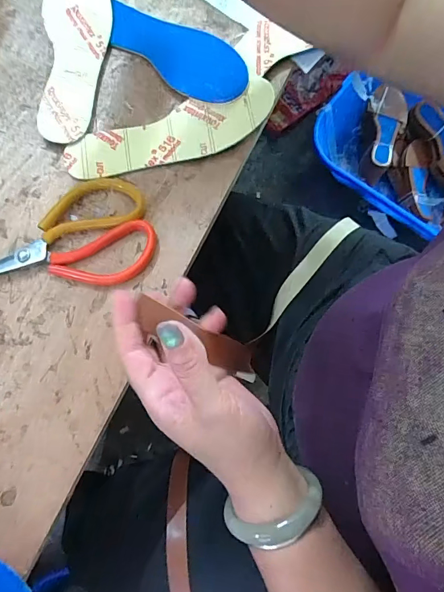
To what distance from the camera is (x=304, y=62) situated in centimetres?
43.2

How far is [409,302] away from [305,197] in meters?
1.05

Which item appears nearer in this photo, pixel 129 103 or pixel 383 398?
pixel 383 398

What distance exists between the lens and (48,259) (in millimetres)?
375

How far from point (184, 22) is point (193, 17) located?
12mm

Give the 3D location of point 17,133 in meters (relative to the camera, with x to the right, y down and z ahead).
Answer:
(-0.218, -0.172, 0.423)

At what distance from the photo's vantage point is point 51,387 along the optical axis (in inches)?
13.77

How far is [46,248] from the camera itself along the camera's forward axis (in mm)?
378

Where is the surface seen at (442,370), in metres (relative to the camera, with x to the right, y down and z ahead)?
(0.115, 0.039, 0.202)

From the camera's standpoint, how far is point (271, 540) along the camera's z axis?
0.799 ft

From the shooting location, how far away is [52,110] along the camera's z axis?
0.41 m

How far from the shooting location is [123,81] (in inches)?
17.24

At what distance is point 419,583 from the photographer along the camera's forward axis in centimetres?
17.6

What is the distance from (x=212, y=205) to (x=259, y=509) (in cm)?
27.1

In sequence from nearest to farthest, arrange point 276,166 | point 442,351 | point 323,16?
point 442,351 → point 323,16 → point 276,166

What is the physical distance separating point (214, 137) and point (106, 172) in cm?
11.5

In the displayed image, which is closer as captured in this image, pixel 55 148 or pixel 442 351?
pixel 442 351

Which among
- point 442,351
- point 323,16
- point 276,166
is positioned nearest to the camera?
point 442,351

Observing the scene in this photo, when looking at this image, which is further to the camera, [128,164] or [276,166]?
[276,166]

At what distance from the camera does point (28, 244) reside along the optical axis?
0.38 m

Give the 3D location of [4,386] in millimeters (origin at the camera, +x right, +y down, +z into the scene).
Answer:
(-197, 83, 352)

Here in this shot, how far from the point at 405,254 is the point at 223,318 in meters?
0.34

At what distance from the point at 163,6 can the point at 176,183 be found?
227 mm
